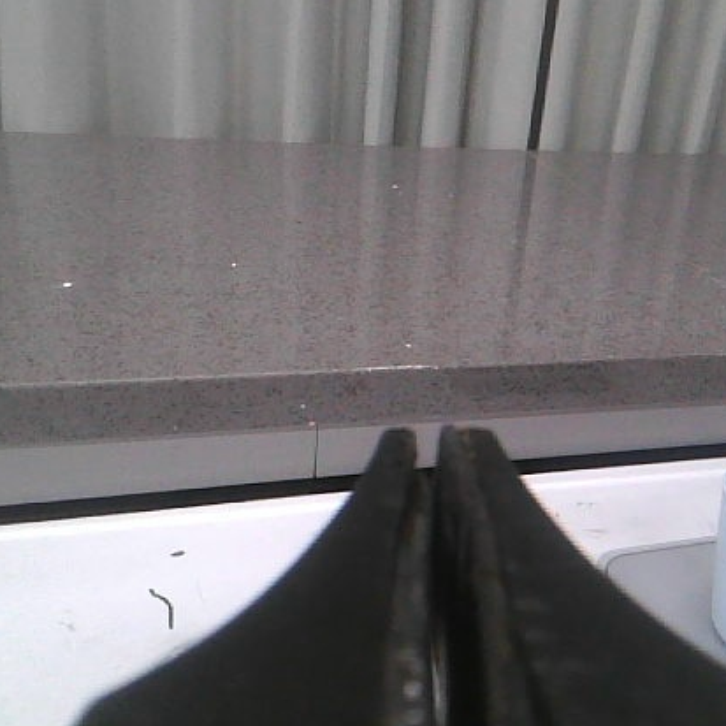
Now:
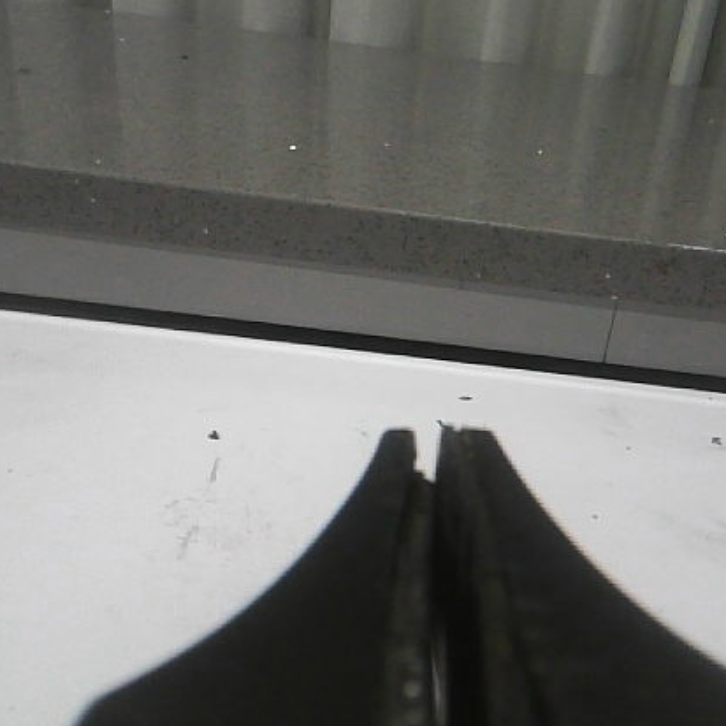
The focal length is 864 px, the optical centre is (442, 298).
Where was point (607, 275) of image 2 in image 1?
[302, 404]
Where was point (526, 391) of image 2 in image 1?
[241, 528]
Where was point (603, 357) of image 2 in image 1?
[313, 472]
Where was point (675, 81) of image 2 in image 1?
[369, 143]
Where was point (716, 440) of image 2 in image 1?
hidden
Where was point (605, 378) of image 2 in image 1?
[318, 492]
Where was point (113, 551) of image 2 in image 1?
out of view
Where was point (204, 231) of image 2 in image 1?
out of view
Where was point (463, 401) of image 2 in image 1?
[176, 558]
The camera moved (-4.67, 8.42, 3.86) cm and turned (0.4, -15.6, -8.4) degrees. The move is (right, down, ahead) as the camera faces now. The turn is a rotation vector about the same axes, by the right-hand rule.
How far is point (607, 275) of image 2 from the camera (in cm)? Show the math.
In image 1: (302, 404)
Lens distortion: small
Without the rotation = (302, 404) rotated by (-0.4, 15.6, 8.4) degrees = (524, 405)
Shift in y = 405 - 275 = 130 px
Pixels from centre = 405 - 298 = 107 px
Depth = (focal length * move down - pixels from centre * move ahead) / shift = (864 * 8.42 - 107 * 3.86) / 130 = (7274.88 - 413.02) / 130 = 6861.86 / 130 = 52.8 cm
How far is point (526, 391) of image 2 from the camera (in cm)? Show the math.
In image 1: (241, 528)
Lens distortion: small
Without the rotation = (241, 528) rotated by (-0.4, 15.6, 8.4) degrees = (448, 514)
Shift in y = 514 - 391 = 123 px
Pixels from centre = 514 - 298 = 216 px
Depth = (focal length * move down - pixels from centre * move ahead) / shift = (864 * 8.42 - 216 * 3.86) / 123 = (7274.88 - 833.76) / 123 = 6441.12 / 123 = 52.4 cm
